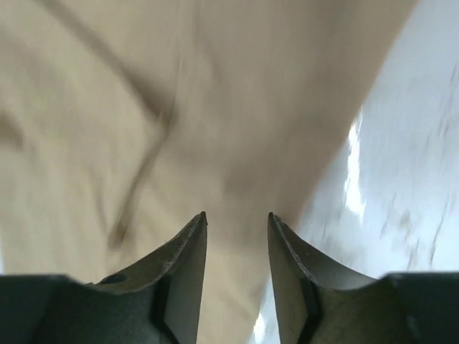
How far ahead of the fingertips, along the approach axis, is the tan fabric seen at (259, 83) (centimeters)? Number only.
5.5
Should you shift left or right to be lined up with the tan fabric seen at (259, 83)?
right
